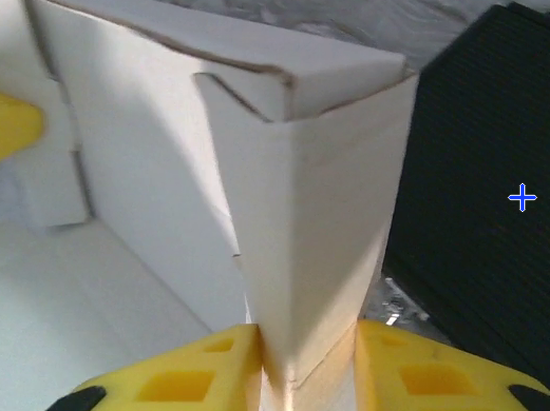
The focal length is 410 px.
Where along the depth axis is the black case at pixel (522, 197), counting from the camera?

23.2 cm or so.

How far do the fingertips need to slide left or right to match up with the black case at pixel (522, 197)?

12.5 cm to the right or so.

